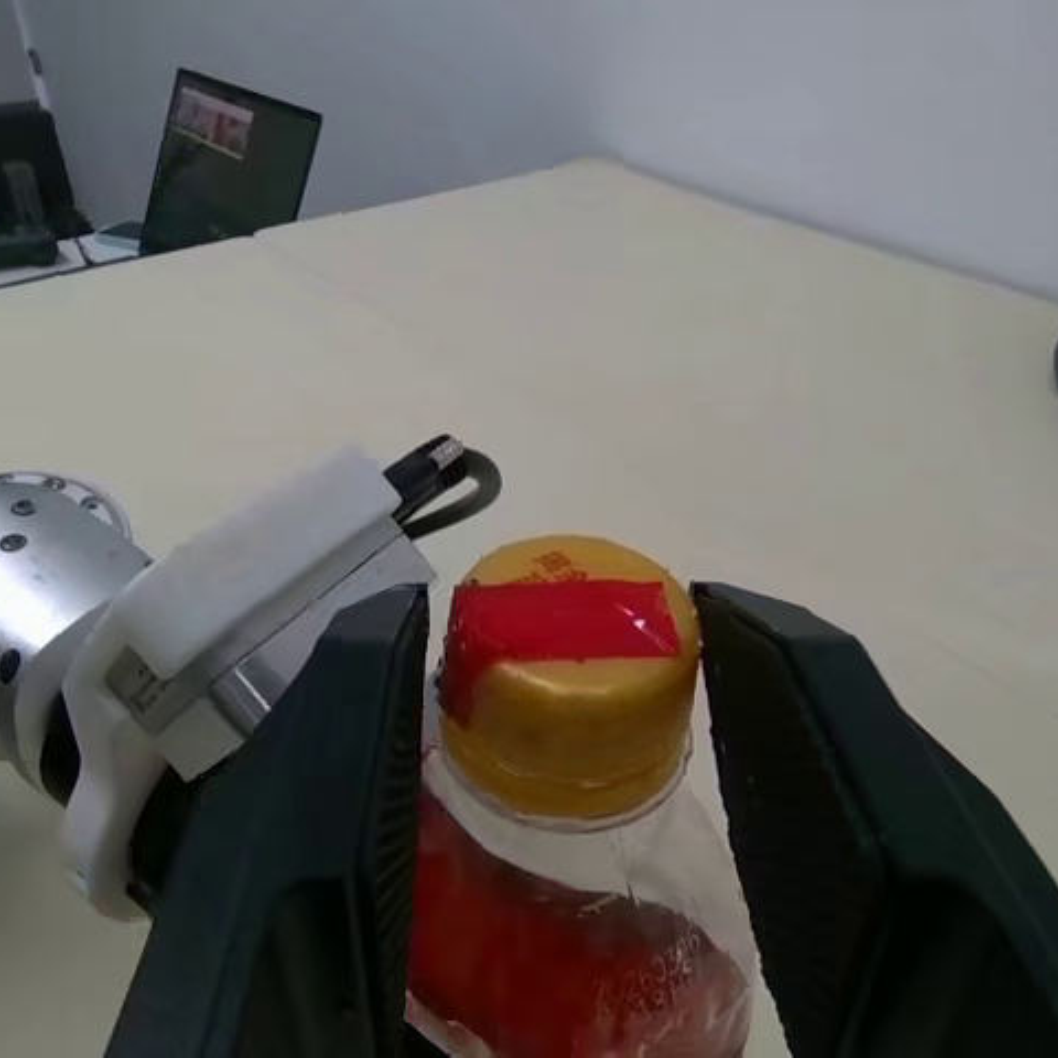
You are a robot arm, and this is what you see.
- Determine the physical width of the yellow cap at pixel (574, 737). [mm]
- roughly 25 mm
